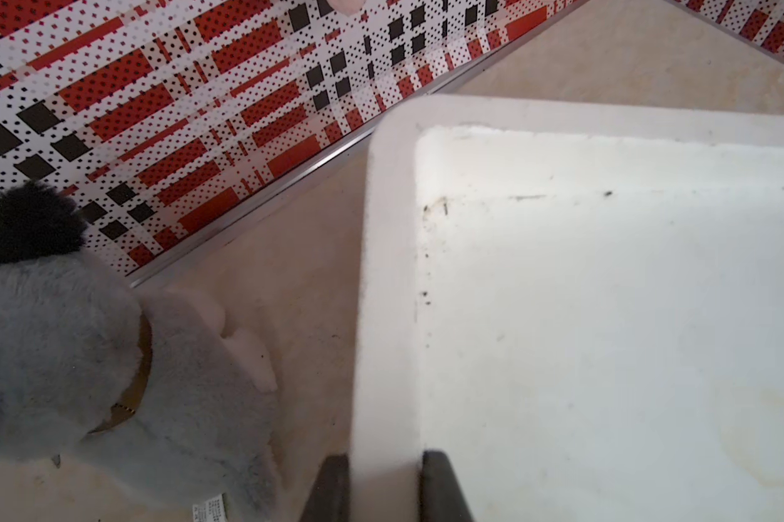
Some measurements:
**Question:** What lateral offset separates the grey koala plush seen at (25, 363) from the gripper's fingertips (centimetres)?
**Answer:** 16.9 centimetres to the left.

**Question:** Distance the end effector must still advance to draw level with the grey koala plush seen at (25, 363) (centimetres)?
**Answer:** Approx. 9.2 centimetres.

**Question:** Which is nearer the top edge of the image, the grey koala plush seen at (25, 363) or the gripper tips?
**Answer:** The grey koala plush seen at (25, 363).

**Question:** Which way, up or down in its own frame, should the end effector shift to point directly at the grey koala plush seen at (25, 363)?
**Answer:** Down.

